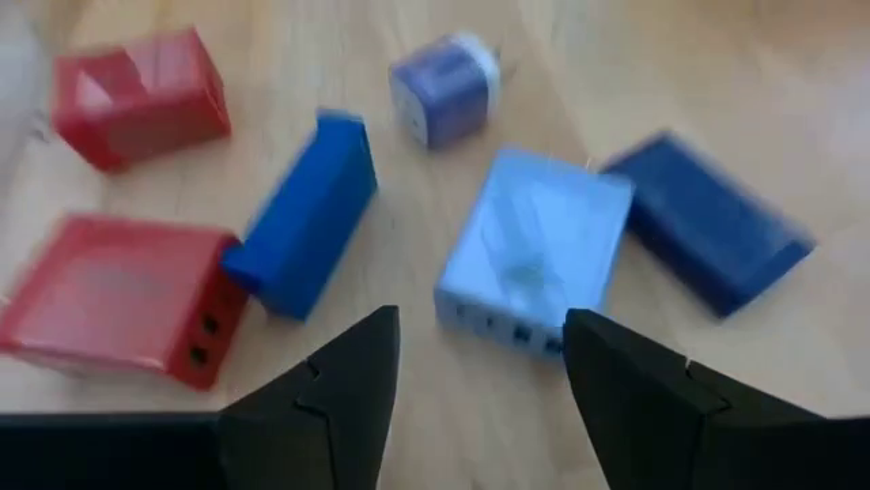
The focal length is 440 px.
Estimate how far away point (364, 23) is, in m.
0.23
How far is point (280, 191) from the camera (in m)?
0.13
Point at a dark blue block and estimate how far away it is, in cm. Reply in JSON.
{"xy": [707, 219], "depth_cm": 14.0}
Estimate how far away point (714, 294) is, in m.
0.14
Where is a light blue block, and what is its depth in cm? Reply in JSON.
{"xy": [537, 252], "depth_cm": 12.5}
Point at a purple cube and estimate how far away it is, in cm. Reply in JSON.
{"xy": [447, 85], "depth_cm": 15.9}
